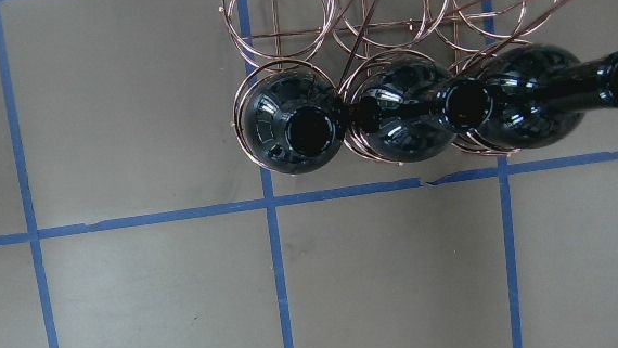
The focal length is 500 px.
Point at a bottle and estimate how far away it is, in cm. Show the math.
Location: (539, 85)
Opposite edges: (546, 44), (546, 144)
Span in the image = 144 - 44 = 100 px
Real span ≈ 6.7 cm
Distance from the camera = focal length × real span / span in the image = 500 × 6.7 / 100 = 33.5 cm
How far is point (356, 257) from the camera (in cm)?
51.8
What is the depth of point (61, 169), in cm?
51.0
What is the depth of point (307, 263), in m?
0.52
